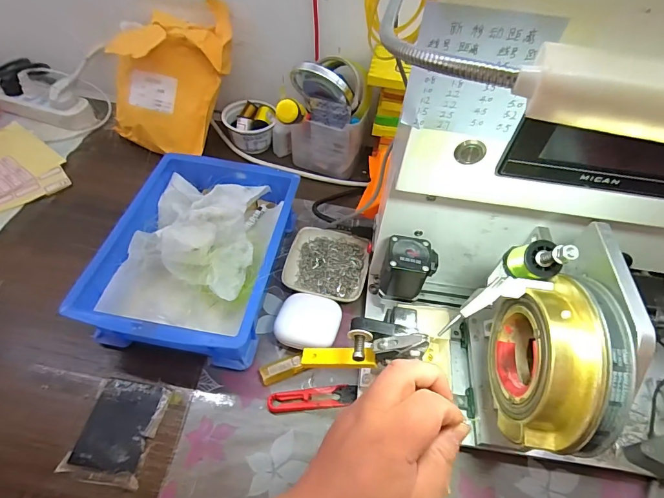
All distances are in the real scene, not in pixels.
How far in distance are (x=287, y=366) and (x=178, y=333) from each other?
117 mm

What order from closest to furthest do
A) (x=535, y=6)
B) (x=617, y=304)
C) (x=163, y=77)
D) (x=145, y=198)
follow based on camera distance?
(x=535, y=6), (x=617, y=304), (x=145, y=198), (x=163, y=77)

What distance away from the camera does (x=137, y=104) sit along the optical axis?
555 mm

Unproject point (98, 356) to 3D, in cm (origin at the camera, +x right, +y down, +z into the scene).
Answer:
(-24.6, 11.3, 40.6)

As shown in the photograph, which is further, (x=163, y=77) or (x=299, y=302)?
(x=163, y=77)

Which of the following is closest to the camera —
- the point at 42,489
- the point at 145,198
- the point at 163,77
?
the point at 42,489

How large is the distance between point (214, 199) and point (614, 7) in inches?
16.38

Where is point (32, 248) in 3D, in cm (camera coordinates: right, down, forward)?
(-38.2, 0.0, 49.2)

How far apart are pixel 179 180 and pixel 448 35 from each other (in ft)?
1.278

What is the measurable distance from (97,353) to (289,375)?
0.205m

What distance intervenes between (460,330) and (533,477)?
0.483 feet

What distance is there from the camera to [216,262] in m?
0.435

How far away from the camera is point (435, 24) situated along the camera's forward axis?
21.2cm

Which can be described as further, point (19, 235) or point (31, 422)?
point (19, 235)

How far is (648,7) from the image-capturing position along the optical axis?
0.626 ft

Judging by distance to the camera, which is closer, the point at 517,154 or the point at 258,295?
the point at 517,154

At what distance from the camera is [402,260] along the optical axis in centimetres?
37.1

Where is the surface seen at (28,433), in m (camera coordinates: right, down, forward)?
(-0.286, 0.173, 0.362)

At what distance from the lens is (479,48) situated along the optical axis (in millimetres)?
216

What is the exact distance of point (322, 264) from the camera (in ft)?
1.554

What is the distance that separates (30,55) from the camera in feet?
2.155

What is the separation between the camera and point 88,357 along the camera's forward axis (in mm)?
406

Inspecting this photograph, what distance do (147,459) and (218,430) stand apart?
64 mm
